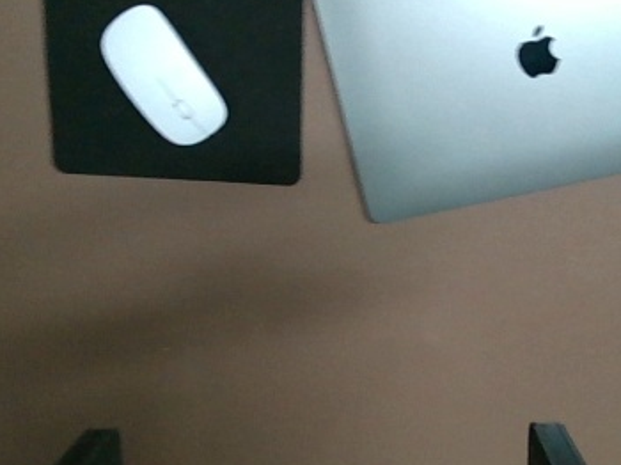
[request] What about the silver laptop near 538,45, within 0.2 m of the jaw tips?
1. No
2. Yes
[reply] 1
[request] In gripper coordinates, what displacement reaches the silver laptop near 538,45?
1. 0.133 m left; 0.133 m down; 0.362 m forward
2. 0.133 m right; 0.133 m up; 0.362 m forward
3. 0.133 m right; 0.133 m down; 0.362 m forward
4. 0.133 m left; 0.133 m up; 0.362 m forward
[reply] 2
